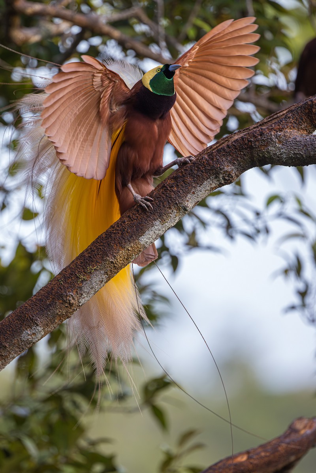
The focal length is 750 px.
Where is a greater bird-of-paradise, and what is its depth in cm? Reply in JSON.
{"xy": [123, 156], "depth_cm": 119.3}
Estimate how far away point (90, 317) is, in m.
1.251
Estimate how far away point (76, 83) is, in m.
1.099
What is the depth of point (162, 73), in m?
1.166
